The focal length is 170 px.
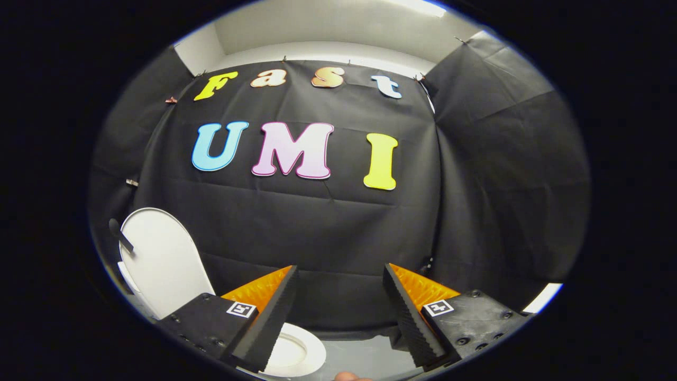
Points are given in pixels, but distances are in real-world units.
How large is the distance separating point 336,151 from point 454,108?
82.1 cm

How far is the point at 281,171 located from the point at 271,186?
0.084m

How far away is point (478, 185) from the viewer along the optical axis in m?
0.669

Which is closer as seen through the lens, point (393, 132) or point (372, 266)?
point (372, 266)

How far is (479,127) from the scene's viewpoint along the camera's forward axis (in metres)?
0.622

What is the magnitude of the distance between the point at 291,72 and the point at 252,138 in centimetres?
63.9

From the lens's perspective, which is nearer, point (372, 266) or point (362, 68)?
point (372, 266)

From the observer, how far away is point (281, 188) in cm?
69.7

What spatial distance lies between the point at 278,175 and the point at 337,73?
90.6cm

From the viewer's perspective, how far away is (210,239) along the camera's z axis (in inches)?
23.64

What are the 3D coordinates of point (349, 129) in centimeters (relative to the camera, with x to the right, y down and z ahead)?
(2.7, -38.5, 80.0)

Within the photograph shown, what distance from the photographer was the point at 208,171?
25.53 inches

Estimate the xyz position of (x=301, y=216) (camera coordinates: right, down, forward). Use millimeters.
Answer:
(-172, 87, 691)

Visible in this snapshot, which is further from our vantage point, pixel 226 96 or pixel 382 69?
pixel 382 69

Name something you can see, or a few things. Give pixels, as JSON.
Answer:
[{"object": "toilet", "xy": [293, 352]}]

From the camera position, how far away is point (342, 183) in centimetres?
74.5

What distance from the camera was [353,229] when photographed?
716 mm

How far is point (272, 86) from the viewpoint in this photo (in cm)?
77.6
